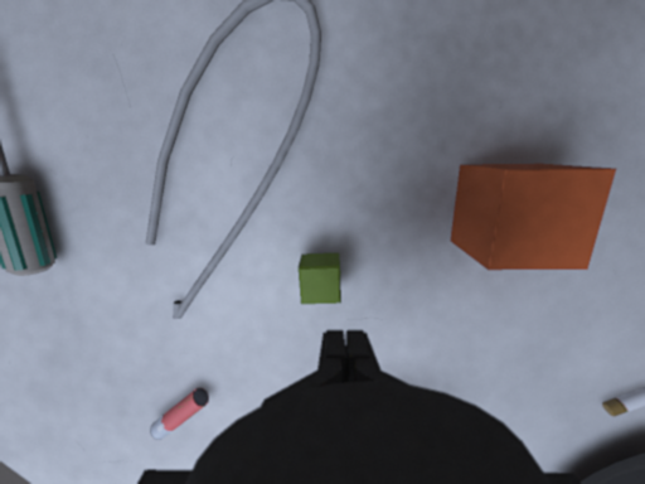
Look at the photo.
which is nearer, the block located at [320, 279] or the battery located at [179, 414] The block.
From this vantage point, how far off is the spot at pixel [14, 145]? Approx. 6.6 inches.
What's the camera's distance to the spot at pixel [407, 72]? Approx. 6.0 inches.
Guess how far the spot at pixel [534, 306] is from the lens. Approx. 7.5 inches.
If you measured straight from the block located at [320, 279] to the battery located at [179, 414] with a ruler, what would you get? Approx. 6.0 inches.
